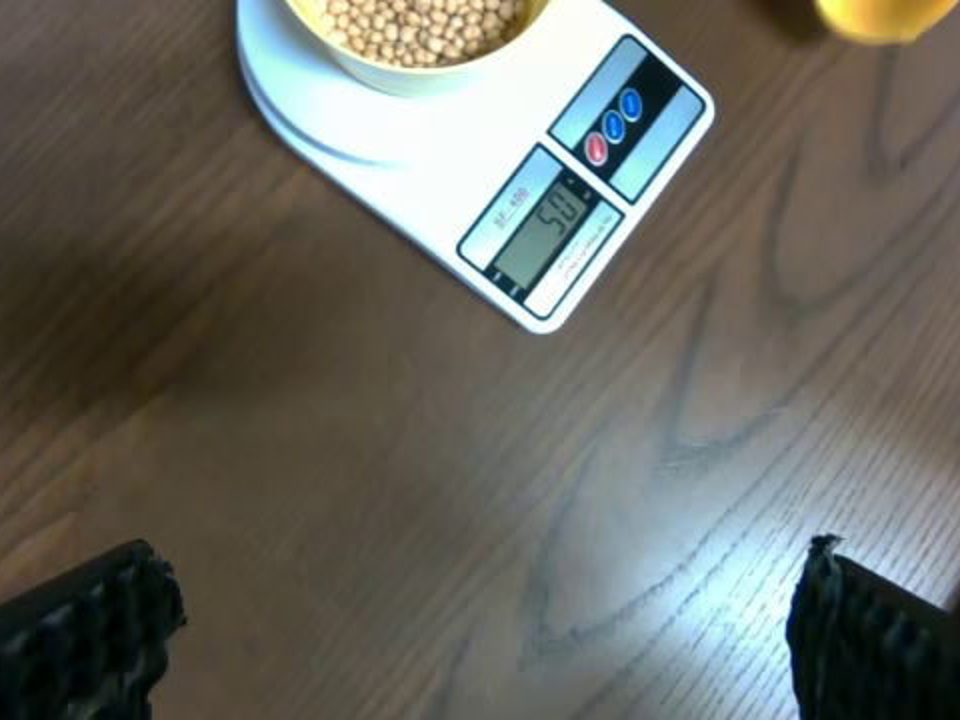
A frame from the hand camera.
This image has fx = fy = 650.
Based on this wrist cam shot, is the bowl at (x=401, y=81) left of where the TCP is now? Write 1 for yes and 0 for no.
1
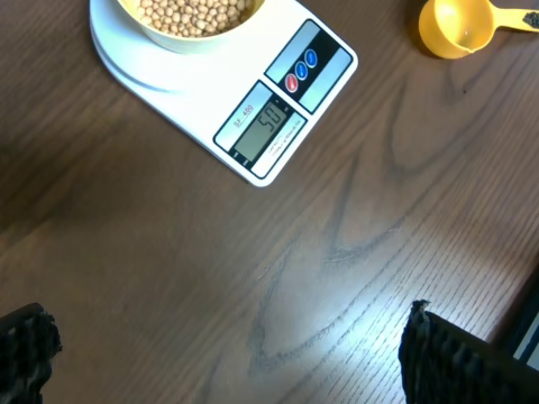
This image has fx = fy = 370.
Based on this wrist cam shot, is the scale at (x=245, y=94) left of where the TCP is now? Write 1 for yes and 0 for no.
0
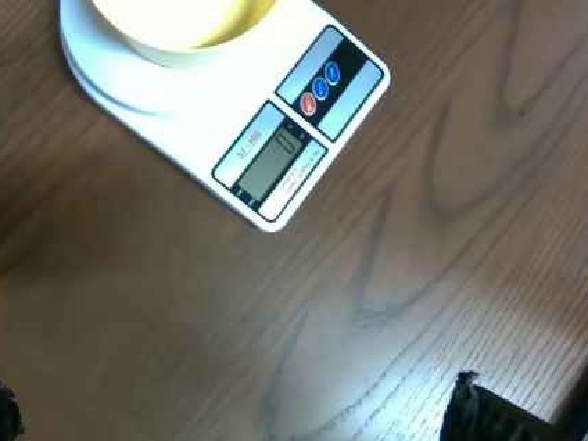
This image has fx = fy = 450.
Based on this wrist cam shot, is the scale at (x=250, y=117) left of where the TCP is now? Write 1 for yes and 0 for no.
0
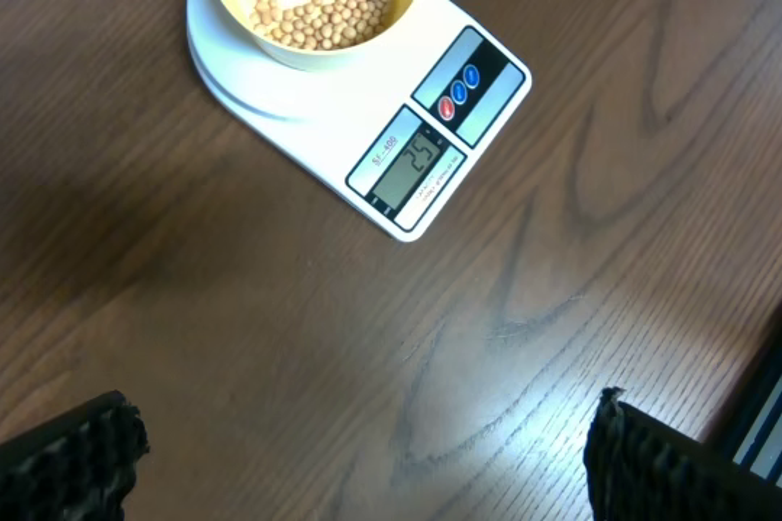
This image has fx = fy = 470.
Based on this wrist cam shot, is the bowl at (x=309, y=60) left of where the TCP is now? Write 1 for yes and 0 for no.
1
